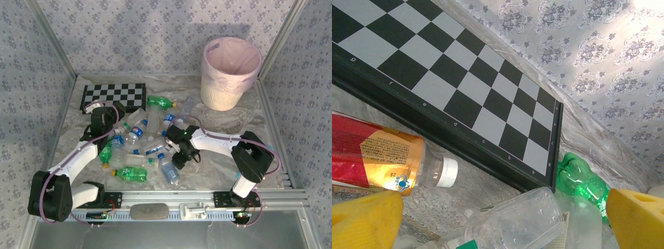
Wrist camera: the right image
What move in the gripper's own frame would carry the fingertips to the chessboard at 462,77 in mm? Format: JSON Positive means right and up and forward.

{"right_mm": -54, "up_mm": 11, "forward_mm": 201}

